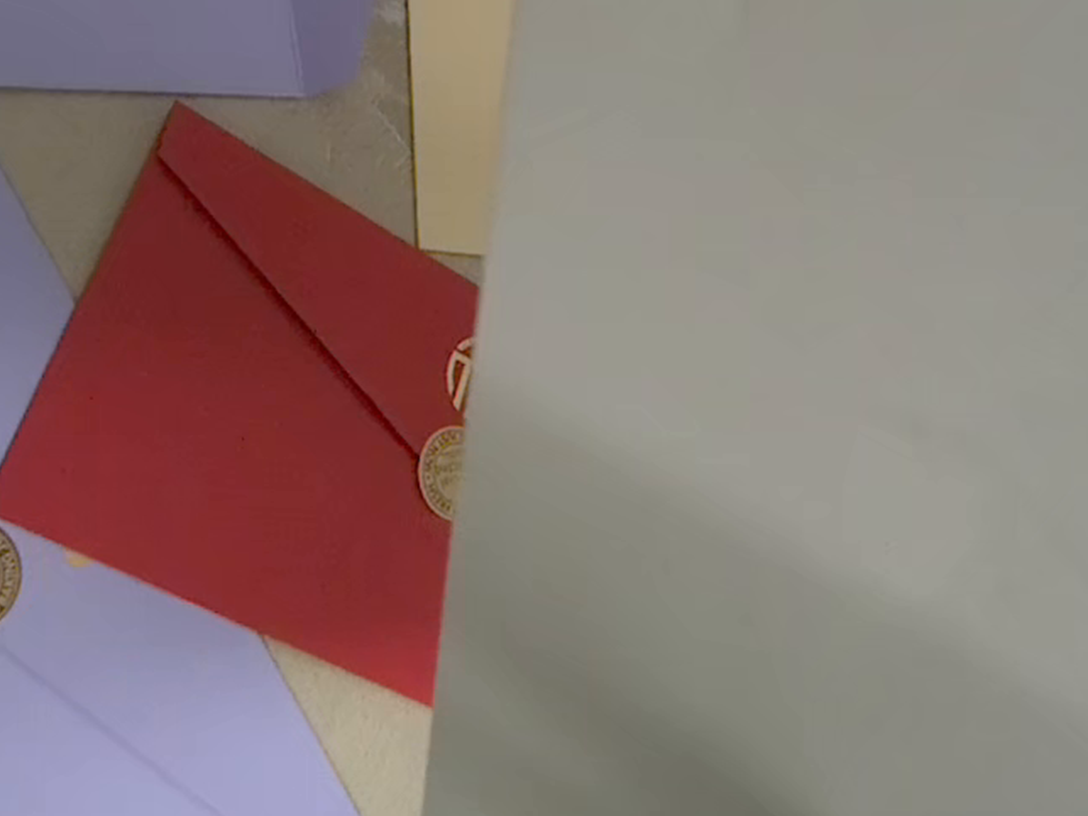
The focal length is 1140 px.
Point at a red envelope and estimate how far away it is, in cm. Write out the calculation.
Pixel: (246, 417)
Opposite edges: (204, 607), (373, 225)
Size in the image = √((373 − 204)² + (607 − 225)²) = 418 px
Actual size ≈ 10.7 cm
Depth = focal length × actual size / size in the image = 1140 × 10.7 / 418 = 29.2 cm
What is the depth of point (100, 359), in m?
0.28
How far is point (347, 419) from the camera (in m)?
0.31
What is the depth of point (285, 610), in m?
0.29
